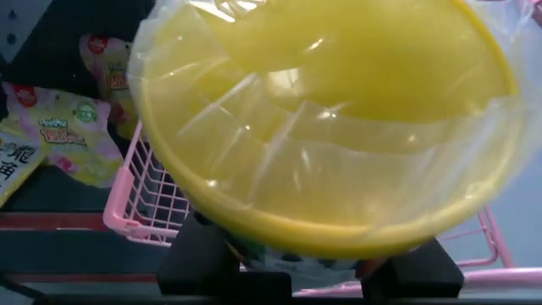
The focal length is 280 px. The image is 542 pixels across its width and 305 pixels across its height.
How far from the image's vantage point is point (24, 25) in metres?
0.212

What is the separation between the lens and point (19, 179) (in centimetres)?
52.4

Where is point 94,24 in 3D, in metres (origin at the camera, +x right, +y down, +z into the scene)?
(-0.313, -0.231, 0.497)

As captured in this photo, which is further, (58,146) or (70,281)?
(70,281)

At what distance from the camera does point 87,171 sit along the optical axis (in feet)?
1.686

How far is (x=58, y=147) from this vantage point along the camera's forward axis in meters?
0.479

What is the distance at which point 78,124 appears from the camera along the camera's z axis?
1.425ft

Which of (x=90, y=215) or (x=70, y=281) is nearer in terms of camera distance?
(x=90, y=215)

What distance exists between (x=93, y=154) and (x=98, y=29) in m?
0.227

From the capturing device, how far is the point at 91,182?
0.539 meters

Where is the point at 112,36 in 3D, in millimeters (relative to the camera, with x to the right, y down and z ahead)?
(-287, -215, 508)

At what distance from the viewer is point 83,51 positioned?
513mm

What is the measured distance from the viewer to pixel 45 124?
0.445m

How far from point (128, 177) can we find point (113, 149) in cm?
15.9

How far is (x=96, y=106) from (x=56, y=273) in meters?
0.684

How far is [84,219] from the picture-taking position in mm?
538

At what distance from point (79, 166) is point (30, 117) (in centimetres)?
10.7

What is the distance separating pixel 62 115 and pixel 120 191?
0.212 meters

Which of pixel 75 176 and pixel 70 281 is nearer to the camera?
pixel 75 176

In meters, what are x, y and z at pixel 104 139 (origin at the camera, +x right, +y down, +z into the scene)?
(-0.265, -0.023, 0.448)

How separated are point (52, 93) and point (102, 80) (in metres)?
0.119
